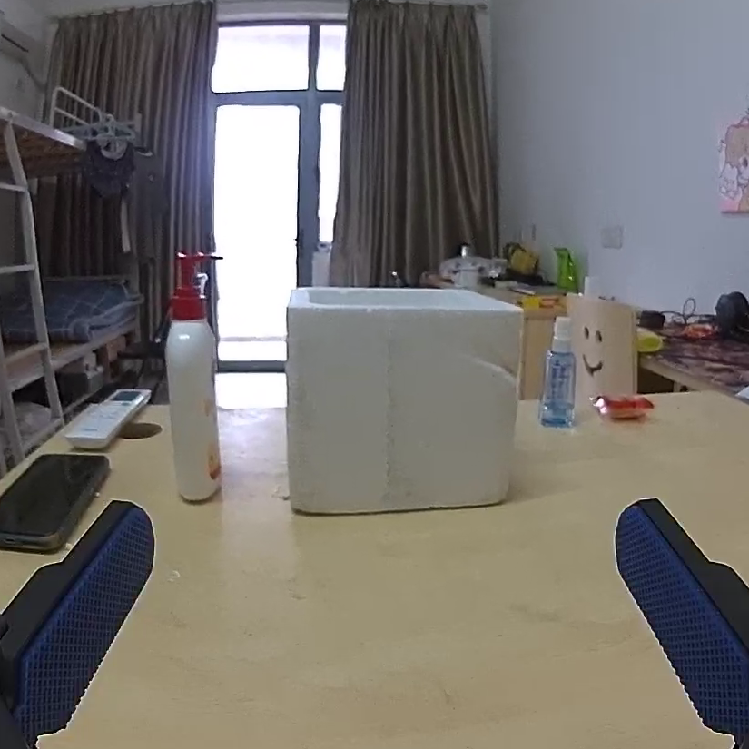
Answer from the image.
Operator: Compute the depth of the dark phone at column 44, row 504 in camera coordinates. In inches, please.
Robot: 15
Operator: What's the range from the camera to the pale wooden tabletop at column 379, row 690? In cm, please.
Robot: 23
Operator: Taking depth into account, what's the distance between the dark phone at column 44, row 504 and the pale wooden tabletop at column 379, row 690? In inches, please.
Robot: 12
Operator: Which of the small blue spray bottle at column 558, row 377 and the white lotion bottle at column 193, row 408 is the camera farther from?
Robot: small blue spray bottle
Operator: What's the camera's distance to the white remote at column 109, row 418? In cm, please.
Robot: 57
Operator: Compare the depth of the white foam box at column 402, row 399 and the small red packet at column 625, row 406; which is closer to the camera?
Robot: white foam box
